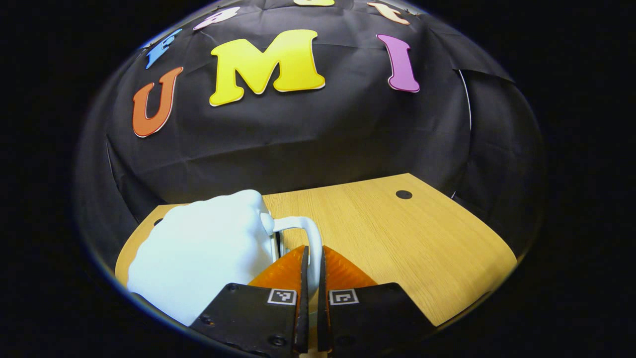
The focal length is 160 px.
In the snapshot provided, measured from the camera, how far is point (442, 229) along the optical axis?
0.267 m

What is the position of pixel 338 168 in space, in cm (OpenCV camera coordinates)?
(6.7, -4.6, 49.6)

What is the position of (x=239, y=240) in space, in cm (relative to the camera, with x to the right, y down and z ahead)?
(-6.5, 5.7, 11.3)

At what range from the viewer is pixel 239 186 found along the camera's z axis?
46.8 centimetres

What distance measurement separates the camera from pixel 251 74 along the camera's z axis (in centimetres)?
31.0

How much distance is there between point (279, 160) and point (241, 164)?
0.117m

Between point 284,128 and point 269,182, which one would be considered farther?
point 269,182

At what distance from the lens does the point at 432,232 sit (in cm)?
27.1

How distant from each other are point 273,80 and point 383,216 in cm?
49.7

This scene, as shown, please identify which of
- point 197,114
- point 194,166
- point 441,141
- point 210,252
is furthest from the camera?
point 441,141

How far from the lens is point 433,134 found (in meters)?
0.474

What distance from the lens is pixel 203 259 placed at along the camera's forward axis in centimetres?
9.2

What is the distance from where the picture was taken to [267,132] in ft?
1.315

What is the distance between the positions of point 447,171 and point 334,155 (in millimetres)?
559

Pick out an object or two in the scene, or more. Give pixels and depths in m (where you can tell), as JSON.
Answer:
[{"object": "white suitcase", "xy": [198, 253]}, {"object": "wooden counter", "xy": [422, 238], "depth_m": 0.263}]

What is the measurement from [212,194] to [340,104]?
527mm

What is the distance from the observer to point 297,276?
0.275ft

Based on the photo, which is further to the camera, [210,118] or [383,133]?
[383,133]
